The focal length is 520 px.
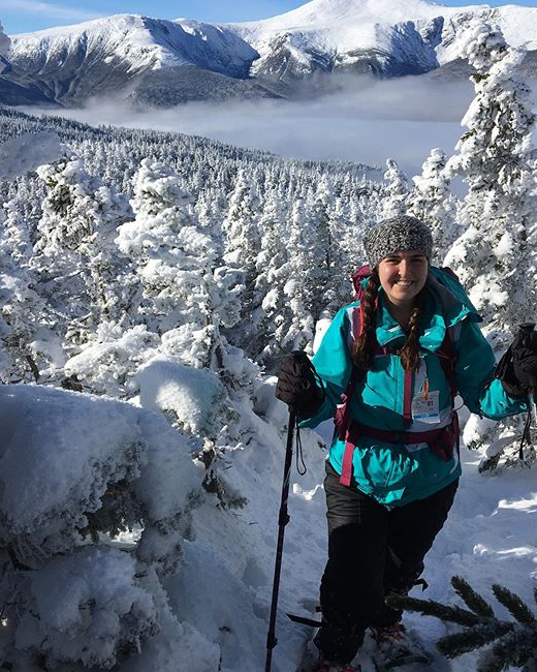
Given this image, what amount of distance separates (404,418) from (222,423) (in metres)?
3.76

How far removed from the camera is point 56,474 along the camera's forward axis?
2948 mm

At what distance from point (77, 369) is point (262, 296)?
31966mm

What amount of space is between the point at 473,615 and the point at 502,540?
5980mm

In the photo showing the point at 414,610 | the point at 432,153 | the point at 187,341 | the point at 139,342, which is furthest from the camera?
the point at 432,153

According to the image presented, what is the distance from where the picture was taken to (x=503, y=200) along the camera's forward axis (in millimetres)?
13482

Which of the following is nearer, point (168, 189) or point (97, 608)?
point (97, 608)

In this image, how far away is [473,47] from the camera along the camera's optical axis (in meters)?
13.4

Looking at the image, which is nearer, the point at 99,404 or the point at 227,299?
the point at 99,404

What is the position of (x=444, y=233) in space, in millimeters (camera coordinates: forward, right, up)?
(26136, 8938, 5207)

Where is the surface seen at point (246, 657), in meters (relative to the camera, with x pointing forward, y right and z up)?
(3.96, -0.17, -2.46)

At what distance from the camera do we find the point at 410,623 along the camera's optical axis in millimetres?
4584

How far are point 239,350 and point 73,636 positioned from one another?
28.8 feet

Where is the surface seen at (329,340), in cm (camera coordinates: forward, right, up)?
(366, 44, -3)

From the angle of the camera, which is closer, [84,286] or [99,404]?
[99,404]

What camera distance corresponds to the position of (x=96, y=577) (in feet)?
9.91

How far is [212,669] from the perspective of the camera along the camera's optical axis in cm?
332

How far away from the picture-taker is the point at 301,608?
4825 mm

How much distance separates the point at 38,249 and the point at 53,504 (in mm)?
29494

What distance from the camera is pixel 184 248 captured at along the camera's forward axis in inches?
506

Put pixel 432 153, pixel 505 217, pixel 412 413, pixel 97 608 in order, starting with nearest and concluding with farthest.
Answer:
pixel 97 608, pixel 412 413, pixel 505 217, pixel 432 153

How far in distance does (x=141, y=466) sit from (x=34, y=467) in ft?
2.31

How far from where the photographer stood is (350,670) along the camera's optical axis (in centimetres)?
381
